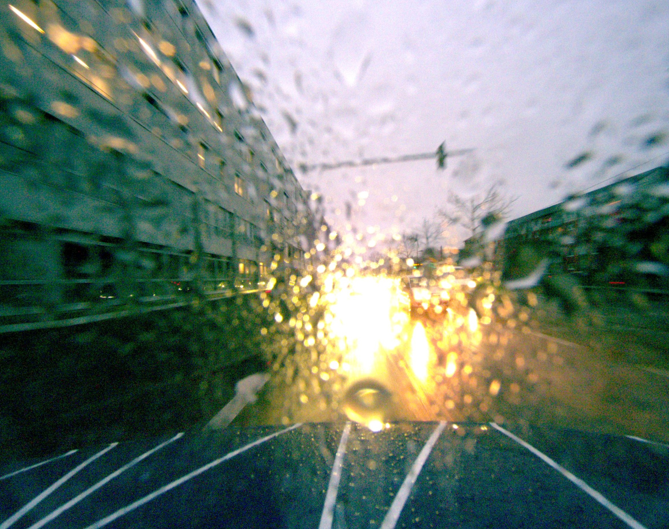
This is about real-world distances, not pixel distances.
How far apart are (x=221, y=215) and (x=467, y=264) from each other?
2070 centimetres

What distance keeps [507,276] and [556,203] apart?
246 feet

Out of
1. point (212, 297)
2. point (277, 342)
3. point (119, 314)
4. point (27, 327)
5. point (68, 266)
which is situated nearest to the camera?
point (277, 342)

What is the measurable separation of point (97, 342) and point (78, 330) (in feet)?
7.82

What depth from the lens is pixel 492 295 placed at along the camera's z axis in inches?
663

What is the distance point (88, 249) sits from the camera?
11.0 m

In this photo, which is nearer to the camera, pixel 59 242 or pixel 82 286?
pixel 59 242

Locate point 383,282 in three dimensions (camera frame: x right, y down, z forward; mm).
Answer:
(6727, 2479, 37322)

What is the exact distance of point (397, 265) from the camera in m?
59.0

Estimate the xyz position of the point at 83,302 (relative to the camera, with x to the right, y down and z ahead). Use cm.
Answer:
(-883, 138, 1040)

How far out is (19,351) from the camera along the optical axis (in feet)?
23.9

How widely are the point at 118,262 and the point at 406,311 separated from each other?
12.4 metres

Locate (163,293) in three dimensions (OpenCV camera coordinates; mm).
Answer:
(-8767, 1569, 15030)

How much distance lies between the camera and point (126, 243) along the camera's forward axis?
1229 cm

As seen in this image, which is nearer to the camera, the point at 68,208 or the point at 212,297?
the point at 68,208

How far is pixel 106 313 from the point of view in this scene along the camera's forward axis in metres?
11.0

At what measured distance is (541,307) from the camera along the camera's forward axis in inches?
471

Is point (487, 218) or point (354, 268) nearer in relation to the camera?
point (487, 218)

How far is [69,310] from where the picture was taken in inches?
397

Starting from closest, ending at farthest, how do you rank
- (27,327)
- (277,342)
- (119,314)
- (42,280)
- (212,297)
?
(277,342) < (27,327) < (42,280) < (119,314) < (212,297)

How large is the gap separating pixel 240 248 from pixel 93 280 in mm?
13399

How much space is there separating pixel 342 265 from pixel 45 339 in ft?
203

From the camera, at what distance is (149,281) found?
13.9m
